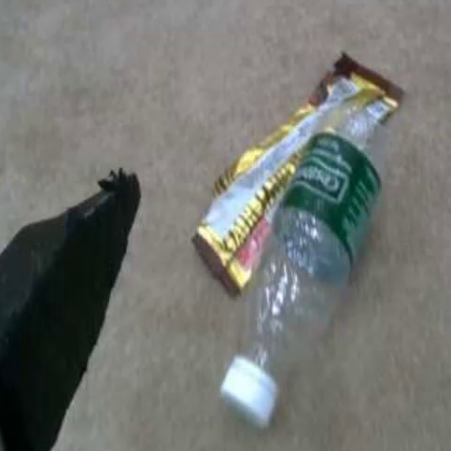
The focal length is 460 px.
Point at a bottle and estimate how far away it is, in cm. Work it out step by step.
Position in the image: (321, 219)
Edge pixels: (266, 243), (349, 275)
Apparent span = sqrt((349 - 266)^2 + (275 - 243)^2) = 89 px
Real span ≈ 5.6 cm
Depth = focal length * real span / apparent span = 460 * 5.6 / 89 = 28.9 cm
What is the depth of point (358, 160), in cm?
31.0
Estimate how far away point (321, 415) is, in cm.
28.2
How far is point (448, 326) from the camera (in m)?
0.299
